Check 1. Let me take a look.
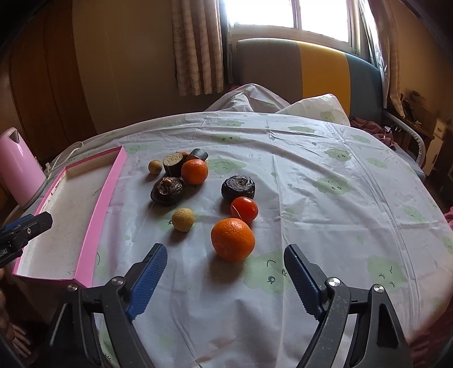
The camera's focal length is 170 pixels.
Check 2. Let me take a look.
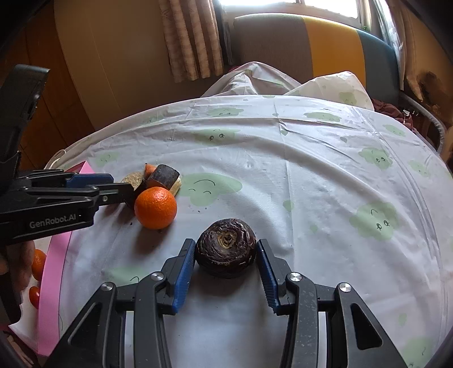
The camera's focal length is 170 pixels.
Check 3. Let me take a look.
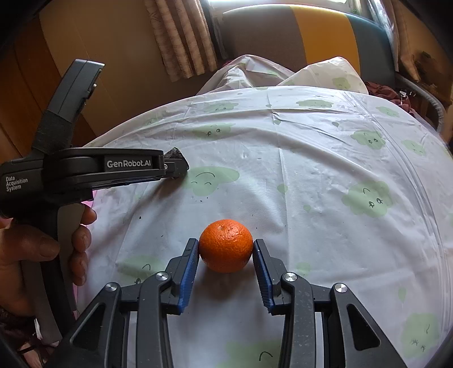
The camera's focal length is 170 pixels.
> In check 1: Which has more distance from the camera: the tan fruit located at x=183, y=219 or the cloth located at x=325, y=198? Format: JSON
{"estimate": "cloth"}
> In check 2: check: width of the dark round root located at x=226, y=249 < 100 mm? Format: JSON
{"estimate": true}
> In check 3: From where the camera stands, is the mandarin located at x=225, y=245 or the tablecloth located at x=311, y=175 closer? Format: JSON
{"estimate": "mandarin"}
